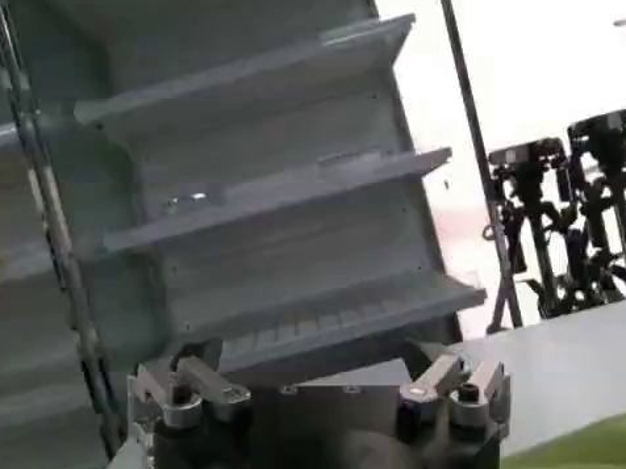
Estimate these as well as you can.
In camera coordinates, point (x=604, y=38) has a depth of 171 cm.
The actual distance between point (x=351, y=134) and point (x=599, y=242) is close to 79 cm.
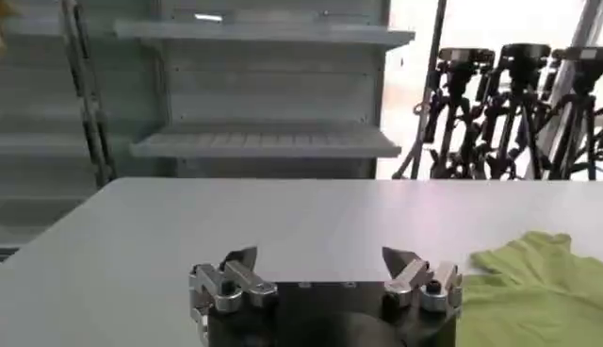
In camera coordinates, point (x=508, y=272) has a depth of 37 cm.
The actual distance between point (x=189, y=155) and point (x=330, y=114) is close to 63 cm.
